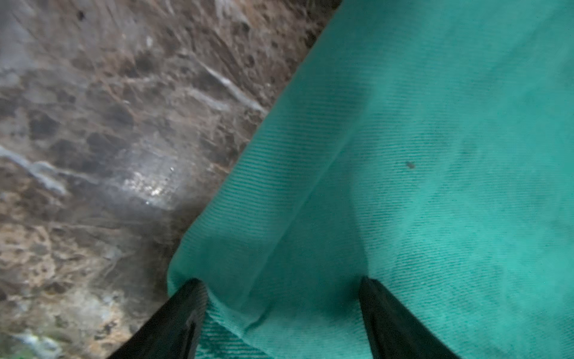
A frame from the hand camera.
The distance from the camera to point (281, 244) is 0.091 metres.
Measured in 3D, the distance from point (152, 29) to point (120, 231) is 0.075 metres.
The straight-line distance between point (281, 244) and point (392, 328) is 0.048 metres.
